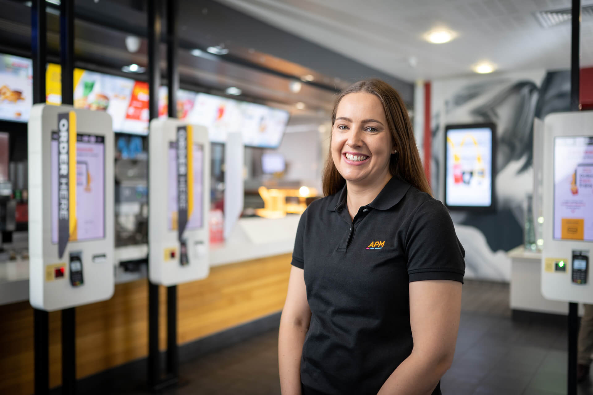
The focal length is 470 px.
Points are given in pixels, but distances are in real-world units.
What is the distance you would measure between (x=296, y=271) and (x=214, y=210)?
12.1 ft

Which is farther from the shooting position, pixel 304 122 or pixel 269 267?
pixel 304 122

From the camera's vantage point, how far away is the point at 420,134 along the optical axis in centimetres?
755

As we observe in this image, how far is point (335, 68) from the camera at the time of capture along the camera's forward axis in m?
5.70

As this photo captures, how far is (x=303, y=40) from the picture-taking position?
5.13m

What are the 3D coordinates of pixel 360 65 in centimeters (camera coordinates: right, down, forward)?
(85, -175, 626)

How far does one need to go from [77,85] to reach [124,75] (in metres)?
0.53

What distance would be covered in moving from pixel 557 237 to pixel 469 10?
2.46 m

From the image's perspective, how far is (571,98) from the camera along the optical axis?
2680mm

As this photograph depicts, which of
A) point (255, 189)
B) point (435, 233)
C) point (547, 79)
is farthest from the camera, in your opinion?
point (255, 189)

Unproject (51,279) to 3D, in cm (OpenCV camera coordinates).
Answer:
(-130, 44, 251)

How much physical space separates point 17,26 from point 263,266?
9.35 ft

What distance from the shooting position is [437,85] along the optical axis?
741cm

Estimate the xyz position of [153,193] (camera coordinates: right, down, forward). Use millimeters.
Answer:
(-965, -28, 3189)

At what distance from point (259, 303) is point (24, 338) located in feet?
7.08

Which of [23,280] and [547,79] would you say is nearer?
[23,280]

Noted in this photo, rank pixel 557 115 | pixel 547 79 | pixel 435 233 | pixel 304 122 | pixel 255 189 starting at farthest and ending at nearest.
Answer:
pixel 304 122 → pixel 255 189 → pixel 547 79 → pixel 557 115 → pixel 435 233

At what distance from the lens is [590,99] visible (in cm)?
264

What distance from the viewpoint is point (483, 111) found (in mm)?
7020

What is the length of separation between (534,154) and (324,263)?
12.5 feet

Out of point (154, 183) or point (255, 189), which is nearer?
point (154, 183)

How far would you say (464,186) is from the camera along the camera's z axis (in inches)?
280

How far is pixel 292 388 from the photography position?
1.38 metres
